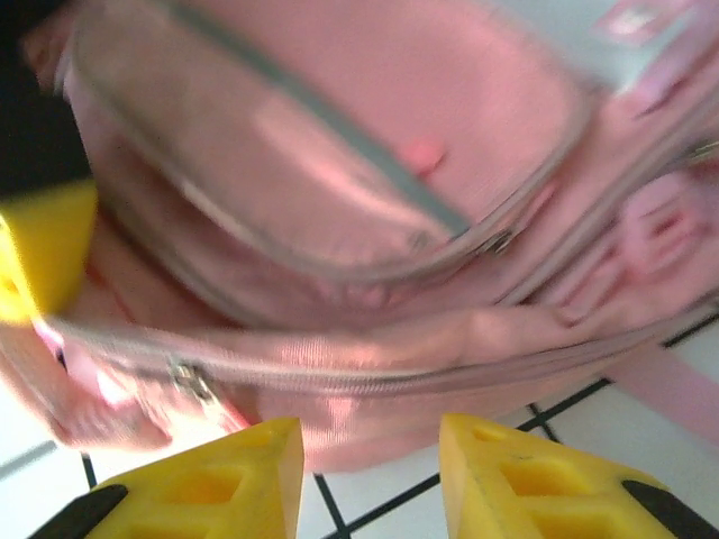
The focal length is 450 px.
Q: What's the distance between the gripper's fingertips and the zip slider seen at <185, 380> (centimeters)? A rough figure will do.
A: It measures 7 cm.
